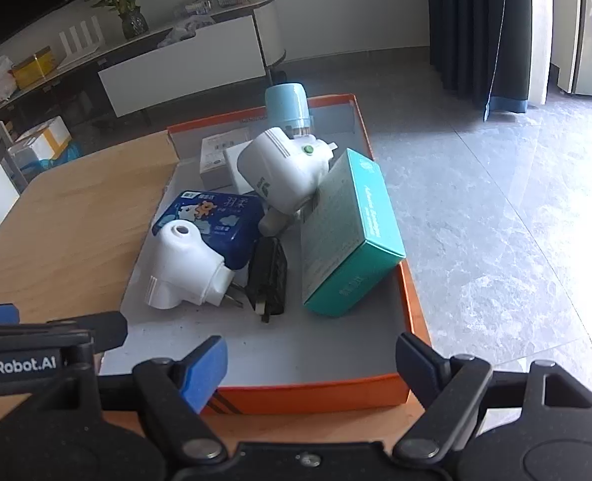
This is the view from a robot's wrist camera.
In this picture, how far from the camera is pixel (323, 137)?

About 16.8 inches.

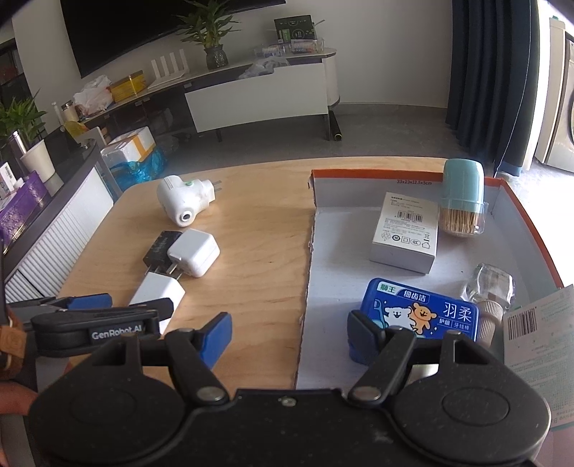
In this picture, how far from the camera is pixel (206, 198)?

About 12.5 inches.

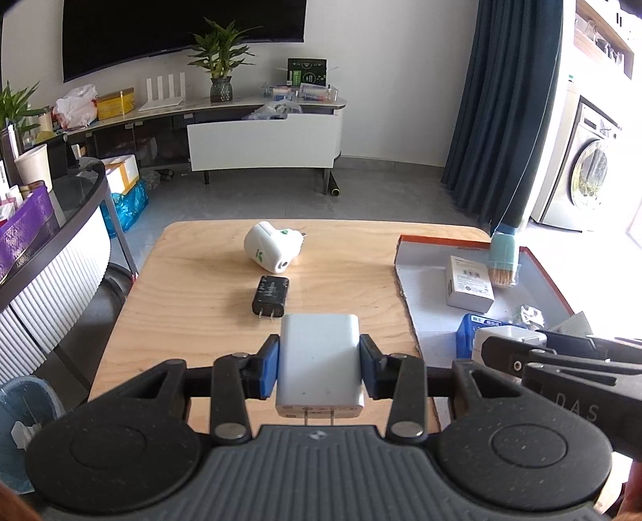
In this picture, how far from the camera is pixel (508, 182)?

About 42.3 inches.

